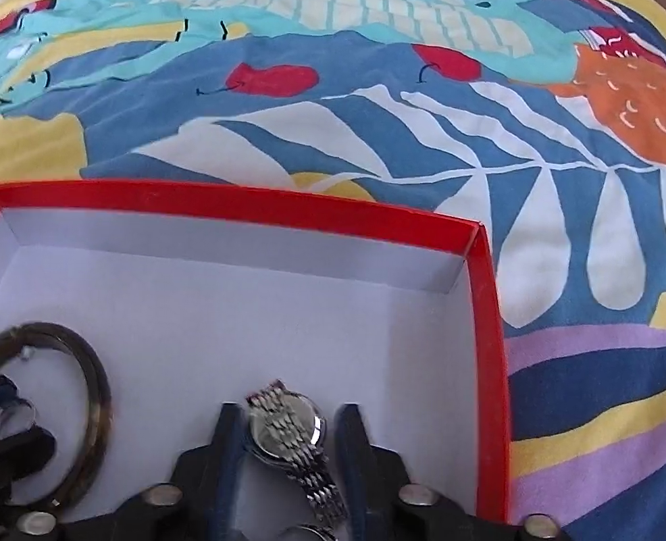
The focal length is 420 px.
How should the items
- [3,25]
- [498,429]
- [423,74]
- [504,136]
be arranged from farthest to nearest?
[3,25], [423,74], [504,136], [498,429]

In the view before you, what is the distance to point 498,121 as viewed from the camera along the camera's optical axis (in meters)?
0.238

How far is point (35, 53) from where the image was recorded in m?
0.313

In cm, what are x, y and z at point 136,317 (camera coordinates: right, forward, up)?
(-7.0, 13.6, -1.6)

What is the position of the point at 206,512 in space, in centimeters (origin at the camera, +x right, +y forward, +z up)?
(-2.4, 6.9, -4.7)

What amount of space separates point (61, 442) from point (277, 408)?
7.4 cm

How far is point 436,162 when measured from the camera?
0.202 metres

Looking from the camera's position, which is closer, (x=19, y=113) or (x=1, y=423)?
(x=1, y=423)

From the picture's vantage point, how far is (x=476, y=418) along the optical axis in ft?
0.345

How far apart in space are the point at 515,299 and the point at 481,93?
0.180m

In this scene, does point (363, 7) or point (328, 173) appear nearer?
point (328, 173)

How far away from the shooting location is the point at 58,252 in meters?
0.150

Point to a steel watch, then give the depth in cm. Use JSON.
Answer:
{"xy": [288, 431], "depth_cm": 11.0}

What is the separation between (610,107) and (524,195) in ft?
0.578

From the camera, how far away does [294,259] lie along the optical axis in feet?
0.486

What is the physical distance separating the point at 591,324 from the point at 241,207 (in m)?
0.139

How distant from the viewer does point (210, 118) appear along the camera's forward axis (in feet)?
0.708

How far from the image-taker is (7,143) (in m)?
0.201
